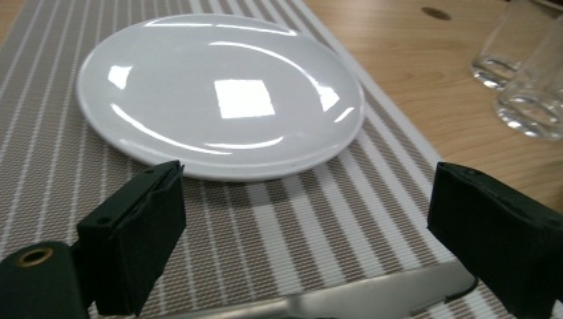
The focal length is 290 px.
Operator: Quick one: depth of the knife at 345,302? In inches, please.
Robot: I'd estimate 5.3 in.
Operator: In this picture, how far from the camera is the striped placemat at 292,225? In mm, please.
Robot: Depth: 158 mm.
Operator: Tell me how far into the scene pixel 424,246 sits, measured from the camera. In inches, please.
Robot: I'd say 6.4 in.
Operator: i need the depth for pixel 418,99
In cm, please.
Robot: About 26.9 cm.
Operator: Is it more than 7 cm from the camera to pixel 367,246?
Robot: yes
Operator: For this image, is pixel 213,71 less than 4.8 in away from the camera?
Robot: no
